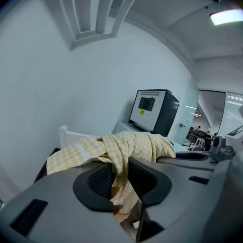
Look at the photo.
(1) Could you check which is nearer to the camera, the spot at (78,125) or the yellow checked clothing at (130,145)? Tell me briefly.
Solution: The yellow checked clothing at (130,145) is in front.
(2) Could you check which is nearer to the camera, the spot at (139,118) or the spot at (154,155)? Tell me briefly.
Solution: The spot at (154,155) is in front.
(3) Could you check which is nearer to the camera, the spot at (147,147) or the spot at (114,61)? Tell me briefly.
Solution: The spot at (147,147) is in front.
(4) Range to the spot at (114,60)? A rough figure will do. Tell me briefly.
Solution: Roughly 0.83 m.
